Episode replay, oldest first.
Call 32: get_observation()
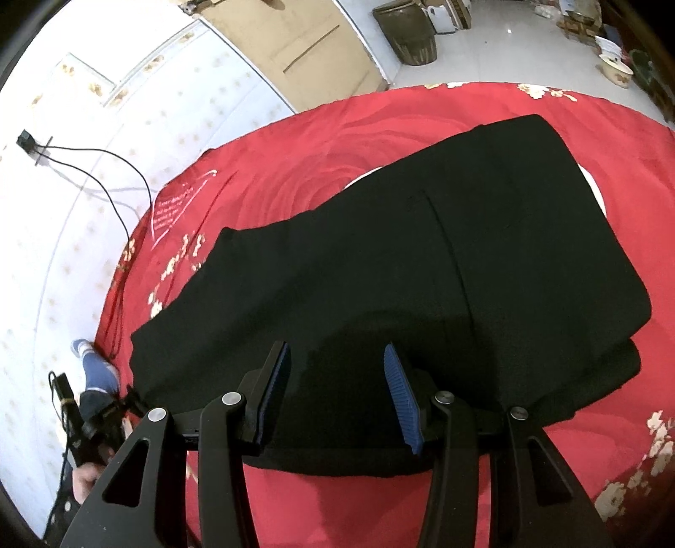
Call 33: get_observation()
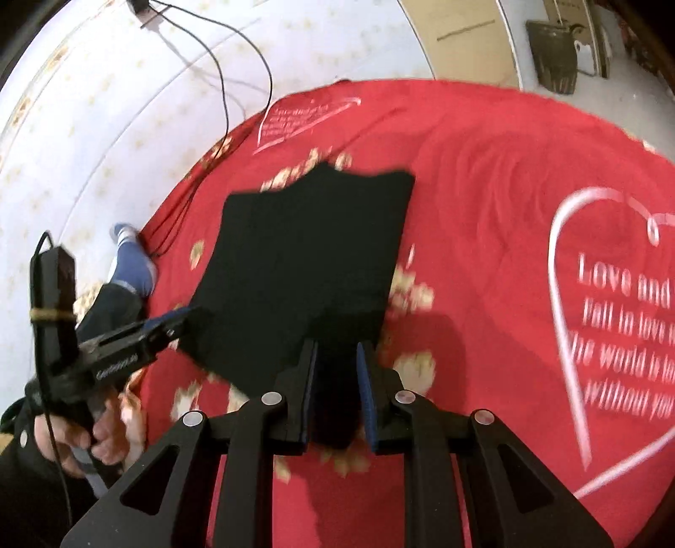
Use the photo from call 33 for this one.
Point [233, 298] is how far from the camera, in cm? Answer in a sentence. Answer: Measured from the camera, point [233, 298] is 21.4 cm away.
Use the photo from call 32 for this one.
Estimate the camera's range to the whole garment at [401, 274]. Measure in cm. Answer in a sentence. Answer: The z-distance from the camera to the whole garment at [401, 274] is 15.2 cm.
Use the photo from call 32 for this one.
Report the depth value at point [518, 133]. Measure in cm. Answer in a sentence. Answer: In camera coordinates, point [518, 133] has a depth of 12.1 cm.
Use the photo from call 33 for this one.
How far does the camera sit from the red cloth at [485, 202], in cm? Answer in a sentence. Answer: The depth at the red cloth at [485, 202] is 16.0 cm.
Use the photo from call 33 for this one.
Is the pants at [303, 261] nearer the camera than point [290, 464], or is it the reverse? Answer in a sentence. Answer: Between the pants at [303, 261] and point [290, 464], the one closer to the camera is point [290, 464].
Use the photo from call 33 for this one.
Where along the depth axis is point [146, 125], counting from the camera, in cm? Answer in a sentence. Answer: Along the camera's viewing axis, point [146, 125] is 36.4 cm out.
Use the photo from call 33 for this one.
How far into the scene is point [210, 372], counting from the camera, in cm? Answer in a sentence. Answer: The range from the camera to point [210, 372] is 21.8 cm.
